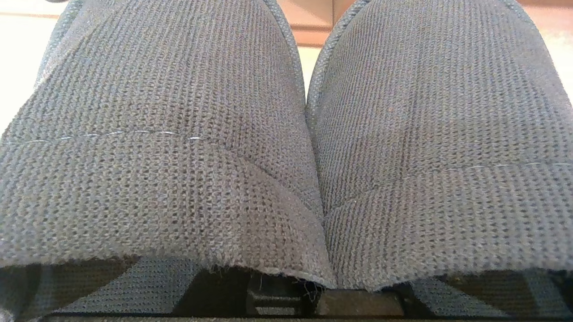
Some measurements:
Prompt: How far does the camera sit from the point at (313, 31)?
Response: It's about 60.0 centimeters away.

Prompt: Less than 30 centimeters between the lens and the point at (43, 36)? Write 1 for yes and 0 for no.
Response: 0

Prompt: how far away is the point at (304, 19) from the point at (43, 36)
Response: Best guess: 57.2 centimeters.

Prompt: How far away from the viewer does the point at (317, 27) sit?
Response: Depth: 59.6 centimeters.

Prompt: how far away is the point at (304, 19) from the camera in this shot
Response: Roughly 58.4 centimeters from the viewpoint.

